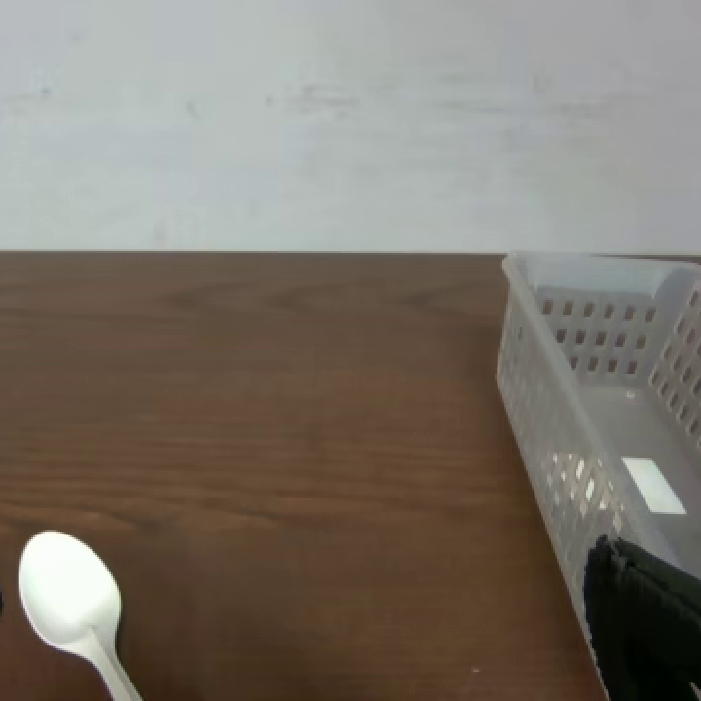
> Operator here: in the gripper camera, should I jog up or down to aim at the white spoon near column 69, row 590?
down
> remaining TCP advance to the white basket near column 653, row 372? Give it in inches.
~12.0 inches
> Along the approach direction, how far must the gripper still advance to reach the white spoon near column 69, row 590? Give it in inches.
~5.1 inches
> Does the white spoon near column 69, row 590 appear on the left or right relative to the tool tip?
left
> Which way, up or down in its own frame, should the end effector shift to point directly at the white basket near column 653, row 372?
down
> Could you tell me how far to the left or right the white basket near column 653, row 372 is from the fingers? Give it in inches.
9.8 inches to the right
